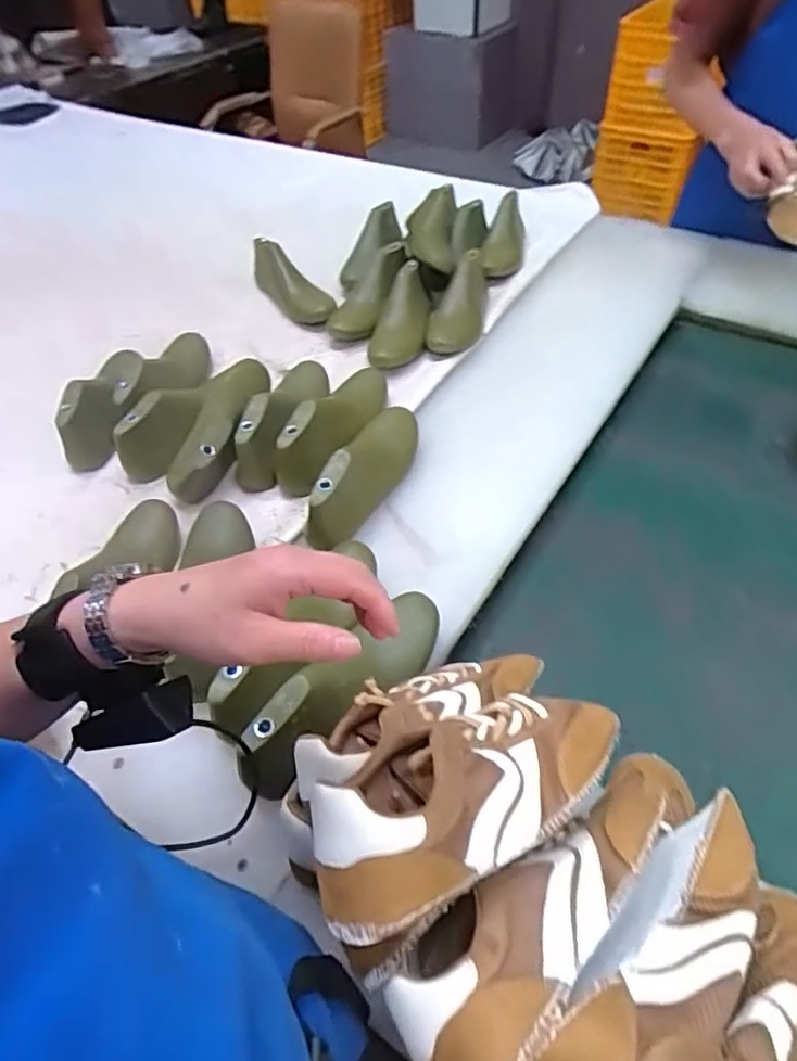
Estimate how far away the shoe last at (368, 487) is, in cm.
75.1
